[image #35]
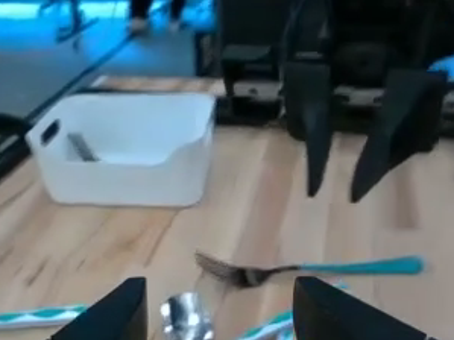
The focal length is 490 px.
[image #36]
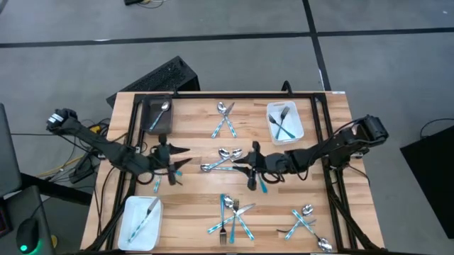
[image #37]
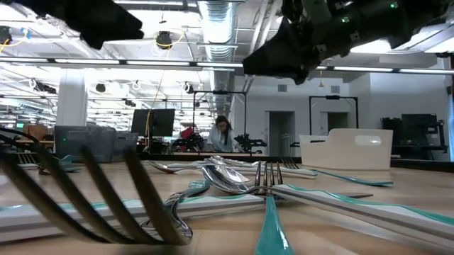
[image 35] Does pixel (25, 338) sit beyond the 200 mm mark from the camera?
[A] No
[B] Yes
B
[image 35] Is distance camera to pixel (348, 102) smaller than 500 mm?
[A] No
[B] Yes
B
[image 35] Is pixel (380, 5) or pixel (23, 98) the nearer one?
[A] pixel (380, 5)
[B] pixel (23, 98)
A
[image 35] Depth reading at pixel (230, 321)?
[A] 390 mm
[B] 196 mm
A
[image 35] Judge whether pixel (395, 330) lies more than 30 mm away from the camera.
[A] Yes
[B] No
A
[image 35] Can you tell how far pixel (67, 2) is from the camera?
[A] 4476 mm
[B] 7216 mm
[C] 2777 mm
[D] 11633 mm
A
